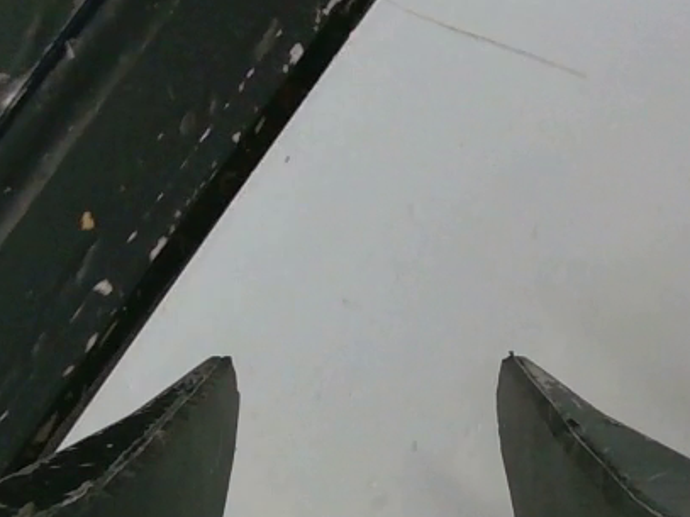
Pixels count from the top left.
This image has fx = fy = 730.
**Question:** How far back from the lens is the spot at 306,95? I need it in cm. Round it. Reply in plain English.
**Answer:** Along the camera's viewing axis, the spot at 306,95 is 24 centimetres out.

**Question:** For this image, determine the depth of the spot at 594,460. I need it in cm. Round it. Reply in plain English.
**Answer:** The spot at 594,460 appears at a camera distance of 9 centimetres.

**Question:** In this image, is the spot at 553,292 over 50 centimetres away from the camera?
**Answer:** no

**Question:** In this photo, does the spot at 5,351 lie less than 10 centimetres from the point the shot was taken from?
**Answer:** no

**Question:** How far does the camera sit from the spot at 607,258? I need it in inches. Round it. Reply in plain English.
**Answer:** The distance from the camera to the spot at 607,258 is 10 inches.

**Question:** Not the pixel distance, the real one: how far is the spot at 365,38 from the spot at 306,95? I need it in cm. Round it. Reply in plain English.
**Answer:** The Euclidean distance from the spot at 365,38 to the spot at 306,95 measures 3 centimetres.

